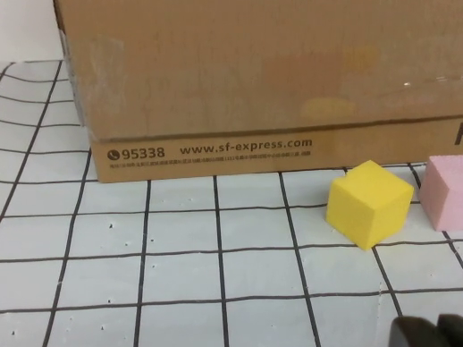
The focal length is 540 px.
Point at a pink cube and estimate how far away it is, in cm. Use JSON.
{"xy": [460, 193], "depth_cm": 33.0}
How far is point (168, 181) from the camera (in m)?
0.40
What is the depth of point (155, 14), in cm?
31.5
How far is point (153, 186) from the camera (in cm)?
39.3
